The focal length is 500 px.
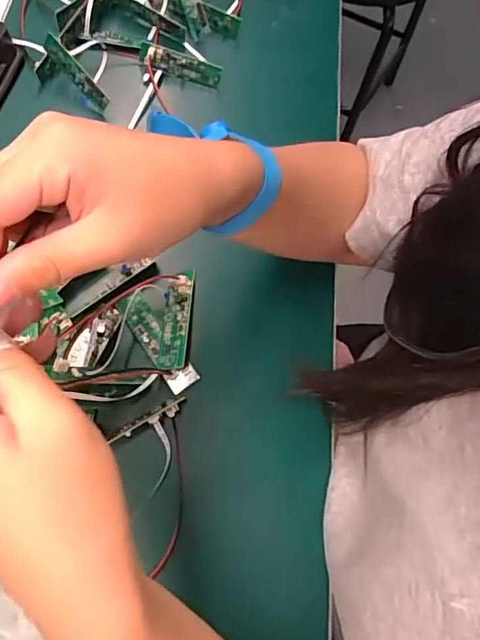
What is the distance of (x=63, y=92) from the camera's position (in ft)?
1.469

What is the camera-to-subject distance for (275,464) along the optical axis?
39.9 centimetres

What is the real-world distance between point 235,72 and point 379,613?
0.498 m

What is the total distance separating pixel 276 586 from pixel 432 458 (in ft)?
0.456

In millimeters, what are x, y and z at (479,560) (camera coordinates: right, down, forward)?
(97, 99, 257)

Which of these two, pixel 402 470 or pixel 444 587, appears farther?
pixel 402 470

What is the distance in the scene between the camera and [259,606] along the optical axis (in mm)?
353

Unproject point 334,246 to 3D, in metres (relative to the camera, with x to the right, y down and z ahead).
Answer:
(0.060, -0.055, 0.363)

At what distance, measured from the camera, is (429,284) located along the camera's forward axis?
0.952 ft

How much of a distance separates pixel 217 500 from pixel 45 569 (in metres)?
0.230

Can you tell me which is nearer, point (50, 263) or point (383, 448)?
point (50, 263)

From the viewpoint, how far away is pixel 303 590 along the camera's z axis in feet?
1.183

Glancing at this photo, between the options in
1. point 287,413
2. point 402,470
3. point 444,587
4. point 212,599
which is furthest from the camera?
point 287,413

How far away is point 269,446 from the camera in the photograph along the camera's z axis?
0.402 m

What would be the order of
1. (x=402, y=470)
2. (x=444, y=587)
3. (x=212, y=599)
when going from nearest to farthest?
1. (x=444, y=587)
2. (x=402, y=470)
3. (x=212, y=599)

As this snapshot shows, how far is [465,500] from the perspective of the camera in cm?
27.9

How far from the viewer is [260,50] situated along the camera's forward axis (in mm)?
519

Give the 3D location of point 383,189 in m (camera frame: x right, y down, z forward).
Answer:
(0.085, -0.086, 0.329)

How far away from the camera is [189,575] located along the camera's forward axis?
1.176 feet

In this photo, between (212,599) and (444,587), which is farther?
(212,599)

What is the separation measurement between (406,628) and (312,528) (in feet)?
0.388

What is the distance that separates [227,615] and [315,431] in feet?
0.441

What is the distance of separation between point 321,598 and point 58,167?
317 millimetres
